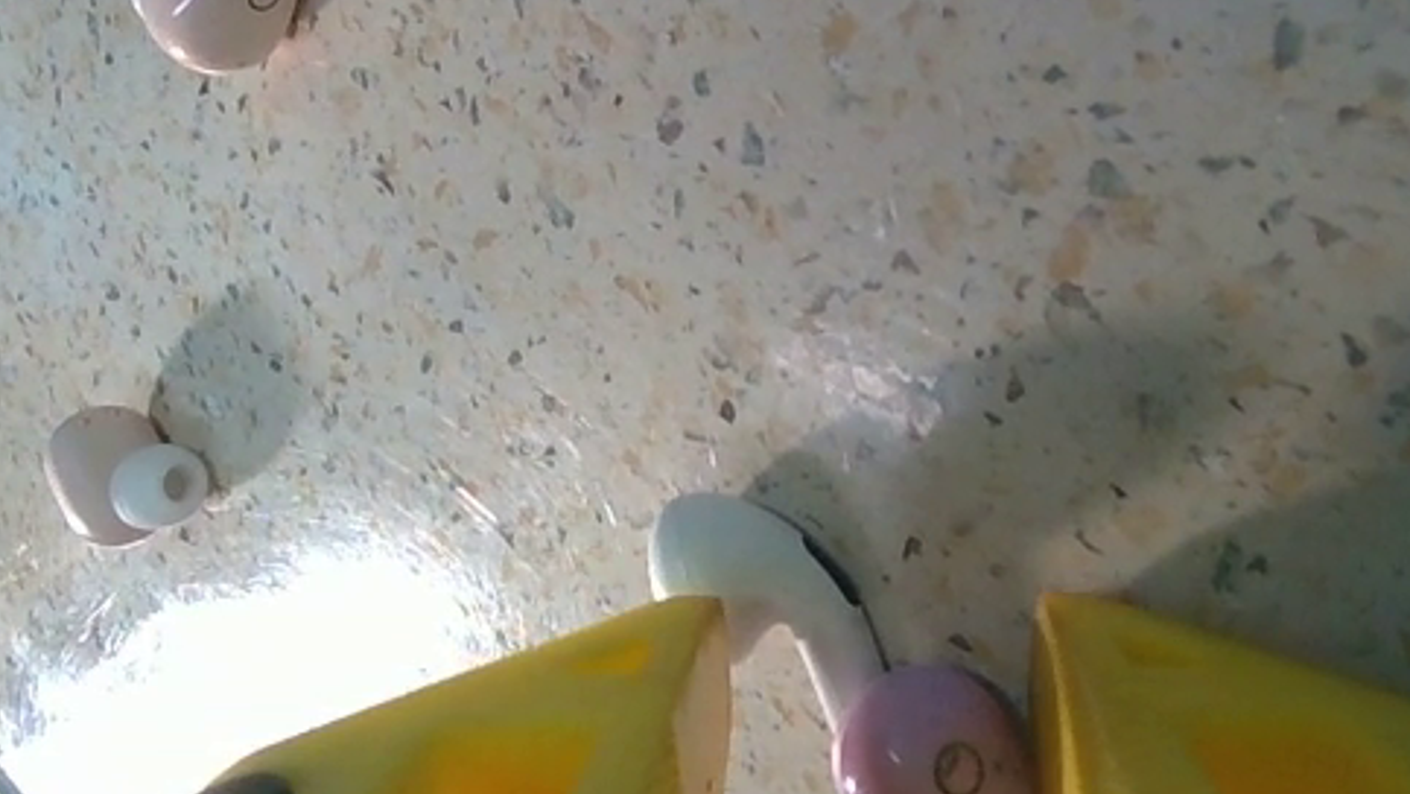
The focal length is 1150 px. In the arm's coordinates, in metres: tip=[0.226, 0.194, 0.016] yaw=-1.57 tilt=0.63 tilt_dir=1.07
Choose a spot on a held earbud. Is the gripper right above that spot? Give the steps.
Held earbud: at (932, 783)
Going straight down, the gripper lands at: (928, 614)
Gap right in the picture ≈ 0.005 m
Gap up in the picture ≈ -0.009 m
Picture right, in the arm's axes = (cos(yaw), sin(yaw)) = (cos(-1.57), sin(-1.57)) = (0.001, -1.000)
Picture up, in the arm's axes = (-sin(yaw), cos(yaw)) = (1.000, 0.001)
Move = gap right × picture right + gap up × picture up = 0.005 × (0.001, -1.000) + (-0.009) × (1.000, 0.001) = (-0.009, -0.005) m
Goal = tip + move = (0.226, 0.194) + (-0.009, -0.005) = (0.217, 0.189) m
Length of the move = √((-0.009)² + (-0.005)²) = 0.010 m
Lined up (within 0.02 m)? 0.010 < 0.02, so yes
